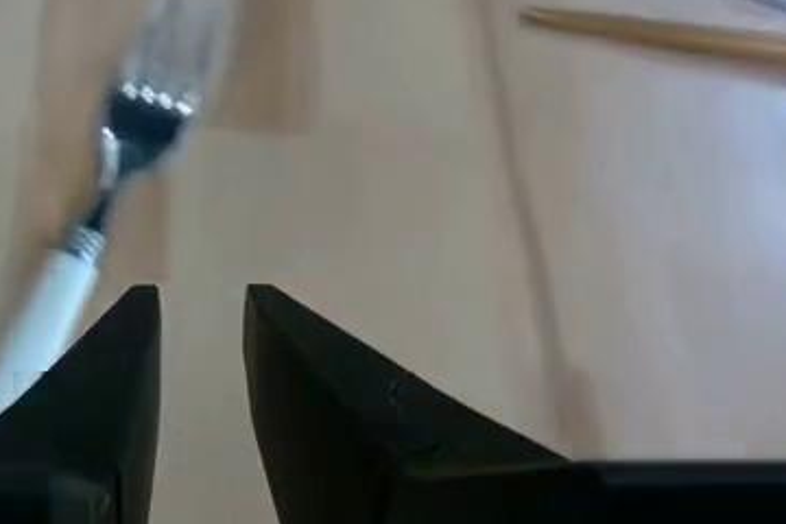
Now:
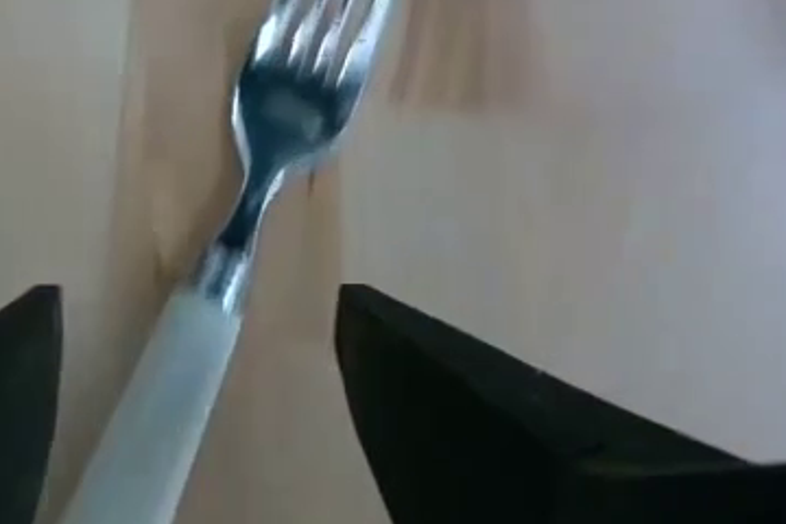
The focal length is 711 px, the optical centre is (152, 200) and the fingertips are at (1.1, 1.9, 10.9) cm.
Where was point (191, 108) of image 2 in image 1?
[71, 124]
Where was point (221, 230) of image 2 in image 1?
[88, 216]
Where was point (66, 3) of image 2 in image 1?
out of view
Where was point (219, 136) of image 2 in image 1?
[90, 146]
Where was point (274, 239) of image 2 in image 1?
[122, 219]
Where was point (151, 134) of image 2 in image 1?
[42, 142]
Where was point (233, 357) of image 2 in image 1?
[91, 296]
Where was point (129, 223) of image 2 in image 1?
[25, 206]
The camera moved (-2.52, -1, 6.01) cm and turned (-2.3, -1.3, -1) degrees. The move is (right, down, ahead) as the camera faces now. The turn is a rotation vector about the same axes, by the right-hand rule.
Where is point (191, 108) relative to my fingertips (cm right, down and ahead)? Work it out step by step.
Same point in image 1: (71, 124)
Lens distortion: small
Without the rotation = (71, 124) rotated by (2.3, 1.3, 1) degrees = (89, 94)
Shift in x = 89 - 191 = -102 px
Pixels from centre = 89 - 152 = -63 px
Depth = (focal length * move right - pixels from centre * move ahead) / shift = (711 * (-2.52) - (-63) * 6.01) / (-102) = (-1791.72 - (-378.63)) / (-102) = -1413.09 / (-102) = 13.9 cm
Right of the camera = (x - centre x) * depth / focal length = (191 - 152) * 13.9 / 711 = 0.8 cm
Down from the camera = (y - centre y) * depth / focal length = (108 - 200) * 13.9 / 711 = -1.8 cm
Offset = (right, down, depth) - fingertips = (0.8, -1.8, 13.9) - (1.1, 1.9, 10.9) = (-0.3, -3.7, 3.0) cm
Would closing now pinch that exact spot? no
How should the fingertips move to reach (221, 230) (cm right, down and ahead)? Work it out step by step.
Same point in image 1: (88, 216)
Lens distortion: small
Without the rotation = (88, 216) rotated by (2.3, 1.3, 1) degrees = (104, 186)
Shift in x = 104 - 221 = -117 px
Pixels from centre = 104 - 152 = -48 px
Depth = (focal length * move right - pixels from centre * move ahead) / shift = (711 * (-2.52) - (-48) * 6.01) / (-117) = (-1791.72 - (-288.48)) / (-117) = -1503.24 / (-117) = 12.8 cm
Right of the camera = (x - centre x) * depth / focal length = (221 - 152) * 12.8 / 711 = 1.2 cm
Down from the camera = (y - centre y) * depth / focal length = (230 - 200) * 12.8 / 711 = 0.5 cm
Offset = (right, down, depth) - fingertips = (1.2, 0.5, 12.8) - (1.1, 1.9, 10.9) = (0.1, -1.4, 1.9) cm
Would closing now pinch that exact spot? no
